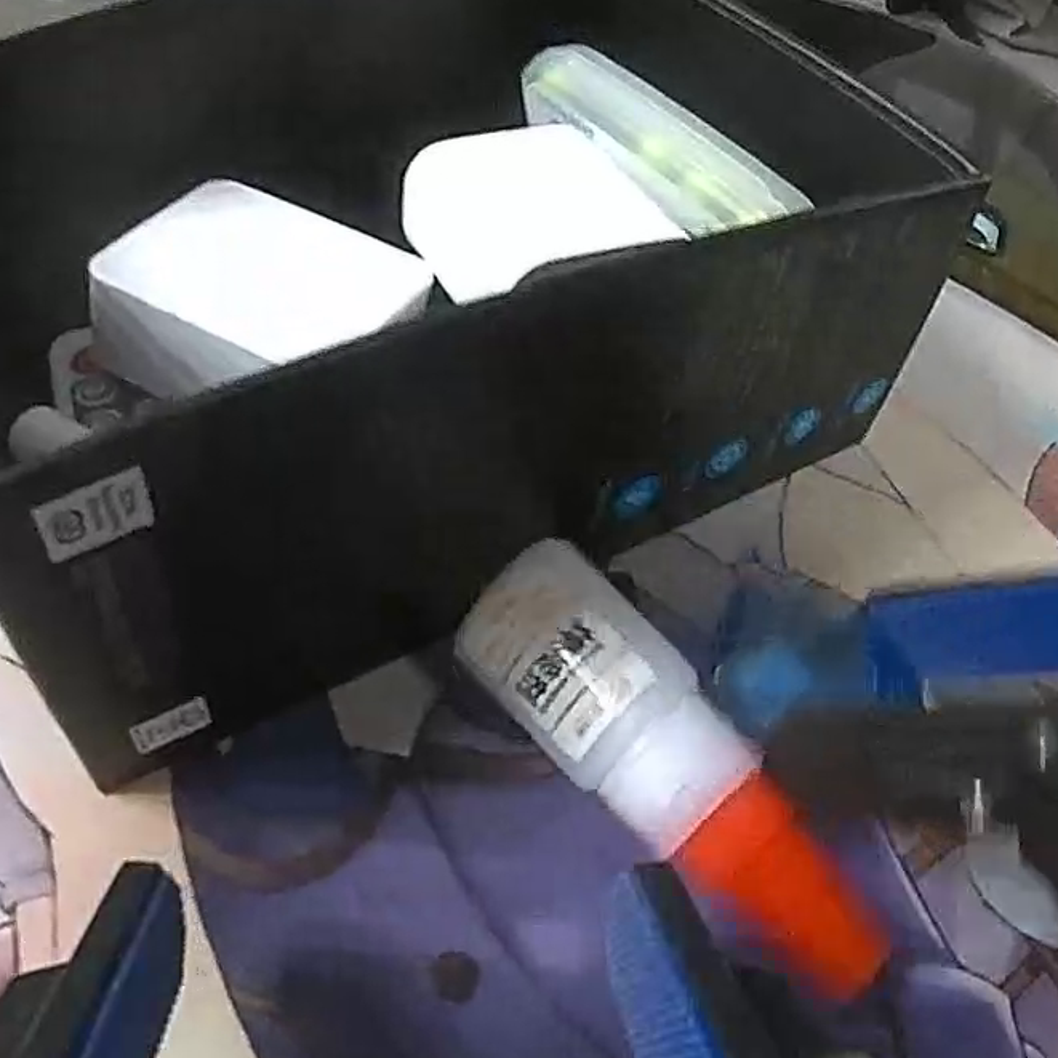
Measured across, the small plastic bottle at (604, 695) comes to 2.2 cm.
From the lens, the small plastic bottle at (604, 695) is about 14.3 cm away.
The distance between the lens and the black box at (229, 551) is 11.6 cm.
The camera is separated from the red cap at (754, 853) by 13.4 cm.
